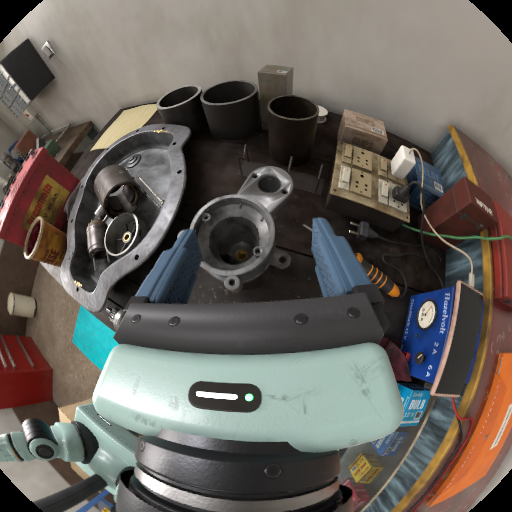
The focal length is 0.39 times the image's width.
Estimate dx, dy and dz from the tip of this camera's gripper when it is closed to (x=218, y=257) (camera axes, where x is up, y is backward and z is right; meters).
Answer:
(-0.015, -0.077, -0.042)

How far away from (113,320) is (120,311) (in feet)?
0.080

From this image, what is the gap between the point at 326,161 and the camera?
36.0 centimetres

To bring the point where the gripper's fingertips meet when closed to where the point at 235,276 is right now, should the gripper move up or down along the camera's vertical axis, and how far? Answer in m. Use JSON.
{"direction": "down", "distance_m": 0.032}

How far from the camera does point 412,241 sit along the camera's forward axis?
29.9 centimetres

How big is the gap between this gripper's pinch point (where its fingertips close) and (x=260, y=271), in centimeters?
7.6

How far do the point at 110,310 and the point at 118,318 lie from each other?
0.136ft

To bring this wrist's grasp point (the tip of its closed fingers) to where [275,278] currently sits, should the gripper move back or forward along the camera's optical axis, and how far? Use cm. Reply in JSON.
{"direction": "forward", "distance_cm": 15.0}

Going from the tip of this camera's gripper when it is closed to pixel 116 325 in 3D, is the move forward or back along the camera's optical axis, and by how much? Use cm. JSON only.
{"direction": "forward", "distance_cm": 9.8}

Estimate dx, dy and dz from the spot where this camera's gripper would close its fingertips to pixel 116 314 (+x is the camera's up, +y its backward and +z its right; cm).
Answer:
(-10.7, -10.4, -22.1)

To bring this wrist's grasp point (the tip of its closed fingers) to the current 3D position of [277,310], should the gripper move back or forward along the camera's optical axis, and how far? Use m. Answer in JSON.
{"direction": "back", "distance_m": 0.089}

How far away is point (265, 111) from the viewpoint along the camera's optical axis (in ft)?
1.130

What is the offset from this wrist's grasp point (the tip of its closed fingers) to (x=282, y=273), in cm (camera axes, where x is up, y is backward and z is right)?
(-4.0, -15.1, 4.2)

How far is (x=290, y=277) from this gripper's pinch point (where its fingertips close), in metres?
0.164

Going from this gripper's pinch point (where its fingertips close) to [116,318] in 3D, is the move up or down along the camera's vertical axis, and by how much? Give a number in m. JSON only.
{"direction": "down", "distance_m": 0.112}

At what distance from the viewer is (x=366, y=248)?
30.4cm

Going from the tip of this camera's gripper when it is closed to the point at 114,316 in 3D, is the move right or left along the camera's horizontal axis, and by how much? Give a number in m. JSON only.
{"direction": "left", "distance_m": 0.230}

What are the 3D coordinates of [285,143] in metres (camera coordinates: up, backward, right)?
(0.192, -0.303, 0.050)

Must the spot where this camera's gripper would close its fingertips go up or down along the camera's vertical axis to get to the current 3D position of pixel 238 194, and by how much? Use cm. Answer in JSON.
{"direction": "up", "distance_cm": 5.4}
